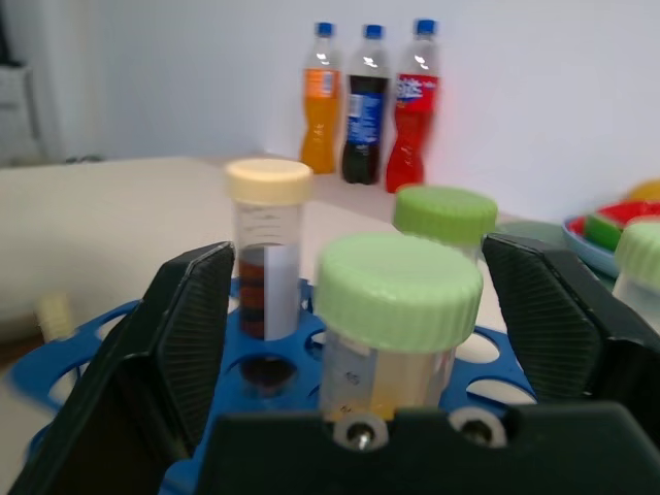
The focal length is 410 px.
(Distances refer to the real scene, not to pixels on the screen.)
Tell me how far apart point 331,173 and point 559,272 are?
2.314 ft

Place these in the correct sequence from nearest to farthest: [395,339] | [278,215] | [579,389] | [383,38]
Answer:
[579,389] < [395,339] < [278,215] < [383,38]

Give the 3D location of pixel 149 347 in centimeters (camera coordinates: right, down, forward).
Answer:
(-2.6, 1.5, 6.1)

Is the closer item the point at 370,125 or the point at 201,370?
the point at 201,370

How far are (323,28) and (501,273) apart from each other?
0.675 metres

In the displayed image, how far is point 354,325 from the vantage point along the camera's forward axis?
0.095 meters

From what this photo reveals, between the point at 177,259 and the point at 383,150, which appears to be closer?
the point at 177,259

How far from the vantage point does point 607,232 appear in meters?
0.386

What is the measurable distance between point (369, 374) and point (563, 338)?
46mm

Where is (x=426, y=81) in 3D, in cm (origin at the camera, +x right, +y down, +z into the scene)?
(14.7, -23.8, 58.8)

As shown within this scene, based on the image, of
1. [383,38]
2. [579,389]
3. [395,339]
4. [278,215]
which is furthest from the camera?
[383,38]

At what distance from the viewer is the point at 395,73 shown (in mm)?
649

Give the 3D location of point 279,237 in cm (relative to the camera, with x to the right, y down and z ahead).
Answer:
(-1.8, -0.3, 16.3)

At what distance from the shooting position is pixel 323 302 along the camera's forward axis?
10.2cm

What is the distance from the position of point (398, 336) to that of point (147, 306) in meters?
0.052

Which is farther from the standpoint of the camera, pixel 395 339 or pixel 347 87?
pixel 347 87

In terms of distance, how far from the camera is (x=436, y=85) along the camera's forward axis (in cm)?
59.7

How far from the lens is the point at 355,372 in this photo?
10.2 centimetres

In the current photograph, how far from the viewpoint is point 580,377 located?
6.5 centimetres

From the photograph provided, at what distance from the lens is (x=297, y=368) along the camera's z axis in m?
0.170

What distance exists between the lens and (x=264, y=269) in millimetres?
167

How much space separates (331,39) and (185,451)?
727 mm
